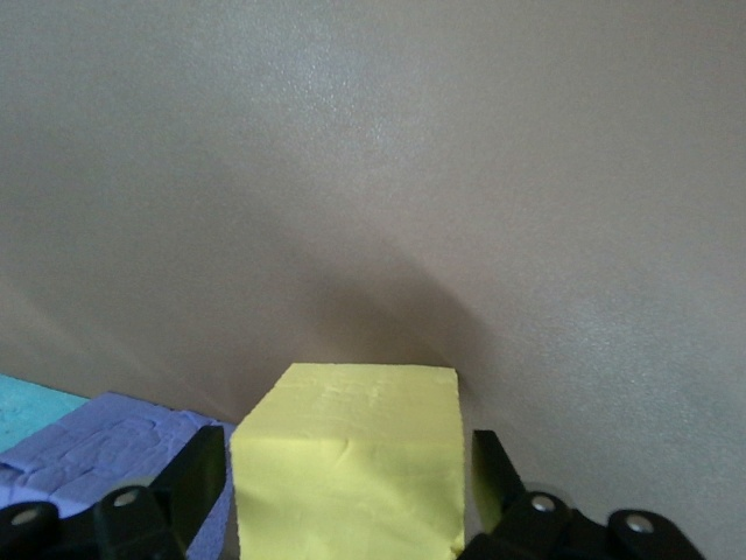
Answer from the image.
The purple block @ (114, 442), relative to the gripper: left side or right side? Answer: To line up with the purple block @ (114, 442), the gripper must shift left.
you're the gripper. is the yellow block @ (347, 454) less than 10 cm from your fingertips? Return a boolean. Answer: true
